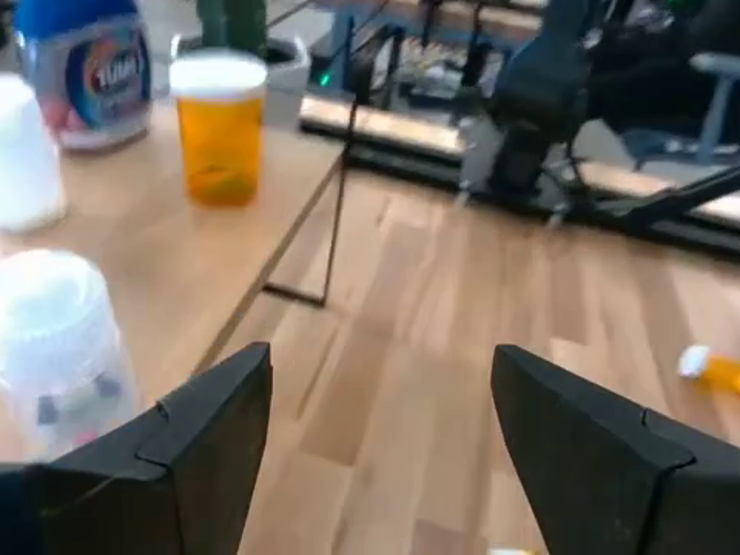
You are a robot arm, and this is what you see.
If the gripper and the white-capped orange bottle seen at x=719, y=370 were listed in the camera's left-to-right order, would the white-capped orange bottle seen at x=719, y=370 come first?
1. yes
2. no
2. no
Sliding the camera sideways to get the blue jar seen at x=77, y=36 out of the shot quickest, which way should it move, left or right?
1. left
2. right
2. right
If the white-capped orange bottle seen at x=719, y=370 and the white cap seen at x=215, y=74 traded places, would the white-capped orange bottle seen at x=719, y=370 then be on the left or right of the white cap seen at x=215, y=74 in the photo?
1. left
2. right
1. left
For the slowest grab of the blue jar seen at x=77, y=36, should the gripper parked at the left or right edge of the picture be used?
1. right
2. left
1. right
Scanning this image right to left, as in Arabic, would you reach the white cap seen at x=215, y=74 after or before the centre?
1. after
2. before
1. after
